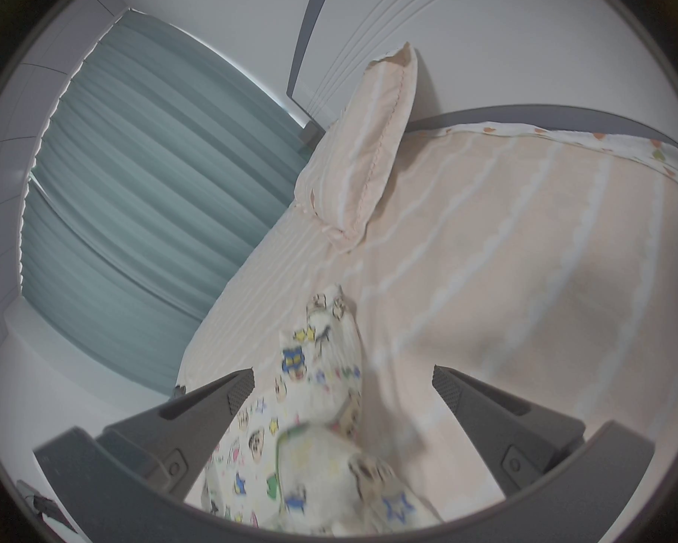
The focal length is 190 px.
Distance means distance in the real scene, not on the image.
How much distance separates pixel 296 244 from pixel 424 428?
52.0cm

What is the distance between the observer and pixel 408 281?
22.1 centimetres

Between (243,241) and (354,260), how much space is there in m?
1.32

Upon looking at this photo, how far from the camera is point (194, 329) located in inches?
59.86

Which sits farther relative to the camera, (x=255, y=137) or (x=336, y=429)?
(x=255, y=137)

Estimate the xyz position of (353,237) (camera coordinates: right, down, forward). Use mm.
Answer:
(27, -61, 341)

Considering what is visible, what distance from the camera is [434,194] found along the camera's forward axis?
0.27 metres

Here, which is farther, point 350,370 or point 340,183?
point 340,183

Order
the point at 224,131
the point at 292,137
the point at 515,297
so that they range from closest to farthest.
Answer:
the point at 515,297 → the point at 224,131 → the point at 292,137

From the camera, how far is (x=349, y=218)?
357mm

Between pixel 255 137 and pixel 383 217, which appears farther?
pixel 255 137

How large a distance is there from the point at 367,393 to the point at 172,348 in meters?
2.31

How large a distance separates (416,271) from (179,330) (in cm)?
211.1

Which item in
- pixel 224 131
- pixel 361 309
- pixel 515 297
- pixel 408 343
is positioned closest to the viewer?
pixel 515 297

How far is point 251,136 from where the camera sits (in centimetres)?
110.5

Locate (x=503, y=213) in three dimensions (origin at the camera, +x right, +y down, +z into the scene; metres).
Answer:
(0.184, -0.065, 0.170)

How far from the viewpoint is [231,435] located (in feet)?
0.87

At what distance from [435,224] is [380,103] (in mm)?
270

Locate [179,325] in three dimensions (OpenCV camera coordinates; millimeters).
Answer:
(-1489, 492, 1441)

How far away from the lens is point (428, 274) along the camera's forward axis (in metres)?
0.21

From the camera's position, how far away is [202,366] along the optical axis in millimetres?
645

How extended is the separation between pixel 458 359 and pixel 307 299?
25.7cm

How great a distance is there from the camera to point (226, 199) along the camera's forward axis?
3.966 ft
